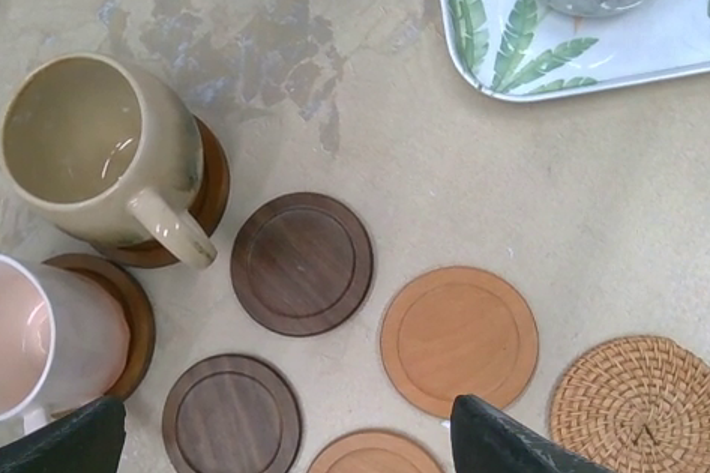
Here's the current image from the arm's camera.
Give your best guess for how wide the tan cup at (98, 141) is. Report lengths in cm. 10.5 cm
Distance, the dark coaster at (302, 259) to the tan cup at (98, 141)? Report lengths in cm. 14.2 cm
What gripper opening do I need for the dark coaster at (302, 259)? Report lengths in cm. 8.9 cm
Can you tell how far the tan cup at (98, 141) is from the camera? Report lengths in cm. 35.1 cm
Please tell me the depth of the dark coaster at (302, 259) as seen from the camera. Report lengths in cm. 36.1 cm
